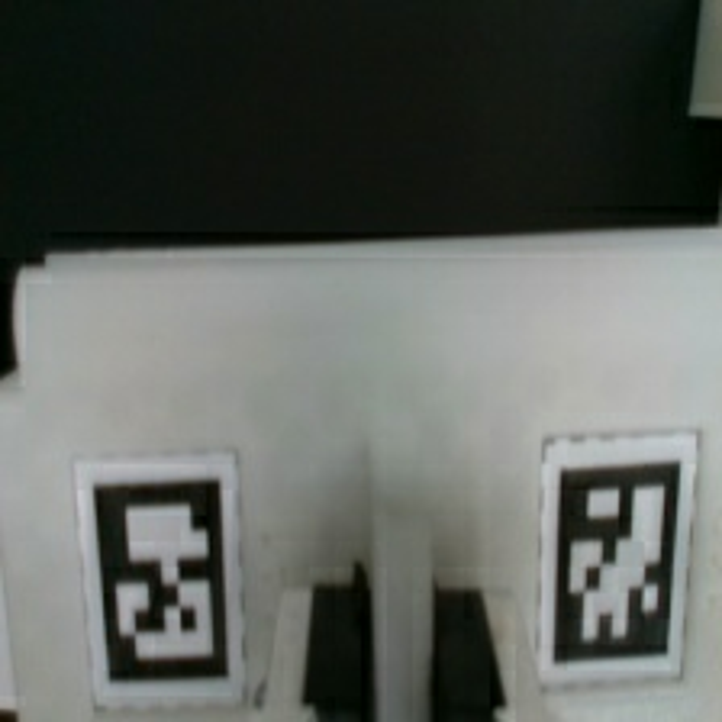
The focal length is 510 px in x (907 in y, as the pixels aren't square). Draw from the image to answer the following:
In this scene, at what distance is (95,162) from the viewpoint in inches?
5.35

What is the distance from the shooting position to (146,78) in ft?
0.44

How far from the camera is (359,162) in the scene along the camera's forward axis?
13.8 centimetres

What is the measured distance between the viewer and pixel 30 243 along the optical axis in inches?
5.45

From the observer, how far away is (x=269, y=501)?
0.11 meters

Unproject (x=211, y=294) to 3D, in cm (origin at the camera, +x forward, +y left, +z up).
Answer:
(10.4, 3.2, 0.7)

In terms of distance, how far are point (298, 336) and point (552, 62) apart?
83 mm

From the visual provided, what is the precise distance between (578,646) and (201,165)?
114mm

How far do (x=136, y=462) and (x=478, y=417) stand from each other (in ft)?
0.24

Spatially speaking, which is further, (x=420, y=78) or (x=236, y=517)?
(x=420, y=78)

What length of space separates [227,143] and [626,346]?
101mm

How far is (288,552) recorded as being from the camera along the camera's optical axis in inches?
4.32

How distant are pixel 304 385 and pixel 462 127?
6.3 centimetres

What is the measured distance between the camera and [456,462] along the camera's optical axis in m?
0.11

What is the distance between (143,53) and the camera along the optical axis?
0.434 feet

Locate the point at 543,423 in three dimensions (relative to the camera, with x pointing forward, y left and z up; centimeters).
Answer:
(10.7, -3.7, -0.8)

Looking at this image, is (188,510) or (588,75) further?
(588,75)

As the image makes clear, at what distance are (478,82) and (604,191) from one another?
0.131ft

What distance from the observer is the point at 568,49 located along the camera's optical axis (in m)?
0.14

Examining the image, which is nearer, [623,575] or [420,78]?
[623,575]

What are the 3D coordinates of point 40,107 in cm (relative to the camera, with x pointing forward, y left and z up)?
(13.3, 8.5, 3.6)
